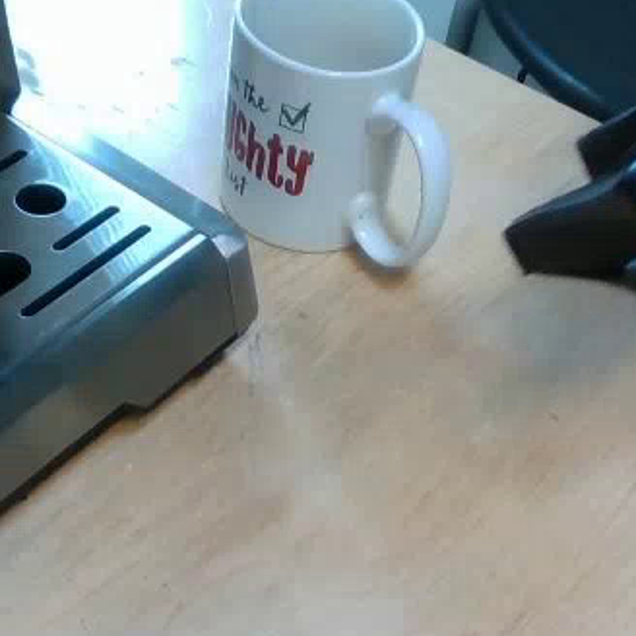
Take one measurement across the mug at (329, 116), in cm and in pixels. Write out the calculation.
Actual span ~ 9.2 cm
Opposite edges: (226, 110), (439, 124)
Apparent span = sqrt((439 - 226)**2 + (124 - 110)**2) = 213 px
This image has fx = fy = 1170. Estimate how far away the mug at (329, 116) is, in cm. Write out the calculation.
Depth = focal length * actual span / apparent span = 1170 * 9.2 / 213 = 50.5 cm
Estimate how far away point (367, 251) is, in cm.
52.1
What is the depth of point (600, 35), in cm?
102.0
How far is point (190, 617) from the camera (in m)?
0.403
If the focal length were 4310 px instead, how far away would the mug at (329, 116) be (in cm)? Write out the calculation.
Depth = focal length * actual span / apparent span = 4310 * 9.2 / 213 = 186.2 cm
